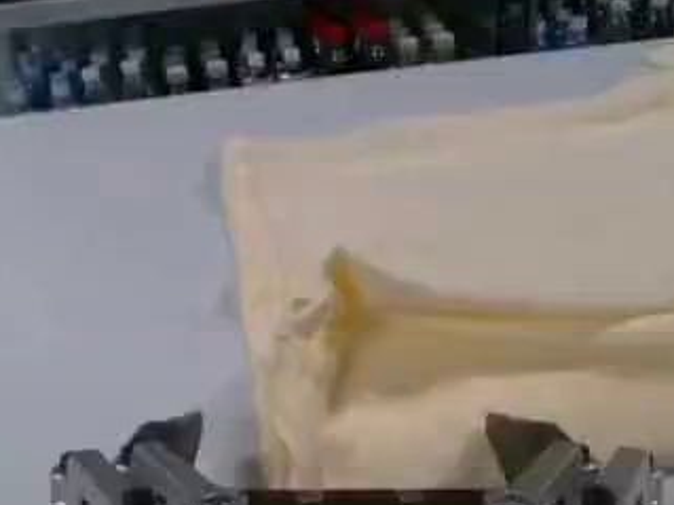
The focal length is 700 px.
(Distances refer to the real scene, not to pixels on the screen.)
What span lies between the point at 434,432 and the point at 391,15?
130.9 centimetres

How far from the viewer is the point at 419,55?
1.35 meters

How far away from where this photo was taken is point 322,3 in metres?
1.39

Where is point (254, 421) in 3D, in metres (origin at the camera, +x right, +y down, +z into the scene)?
(-0.030, 0.061, 0.252)

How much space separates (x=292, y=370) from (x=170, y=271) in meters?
0.10

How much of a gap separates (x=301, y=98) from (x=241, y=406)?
30.0cm

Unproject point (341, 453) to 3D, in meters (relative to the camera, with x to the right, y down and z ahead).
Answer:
(0.001, 0.069, 0.240)

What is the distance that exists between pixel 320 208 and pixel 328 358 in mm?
119

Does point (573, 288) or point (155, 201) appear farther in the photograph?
point (155, 201)

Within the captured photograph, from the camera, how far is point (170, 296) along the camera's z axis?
1.045ft

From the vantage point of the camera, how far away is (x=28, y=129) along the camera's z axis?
491 mm

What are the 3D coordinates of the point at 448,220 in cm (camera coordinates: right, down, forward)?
(5.7, -1.6, 36.2)

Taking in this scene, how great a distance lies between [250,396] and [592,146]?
0.27 m

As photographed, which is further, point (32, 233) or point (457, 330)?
point (32, 233)

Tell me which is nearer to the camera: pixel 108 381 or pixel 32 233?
pixel 108 381

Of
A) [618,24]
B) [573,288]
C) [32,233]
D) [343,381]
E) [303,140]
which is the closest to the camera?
[343,381]

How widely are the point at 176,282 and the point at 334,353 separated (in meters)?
0.09

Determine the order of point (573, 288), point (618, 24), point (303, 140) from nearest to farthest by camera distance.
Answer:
point (573, 288), point (303, 140), point (618, 24)

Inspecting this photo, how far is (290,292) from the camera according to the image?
31.6 cm

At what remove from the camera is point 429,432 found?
0.804 feet

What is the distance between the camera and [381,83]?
52.7cm

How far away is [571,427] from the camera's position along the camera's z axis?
0.24m

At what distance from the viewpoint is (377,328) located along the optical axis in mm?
290
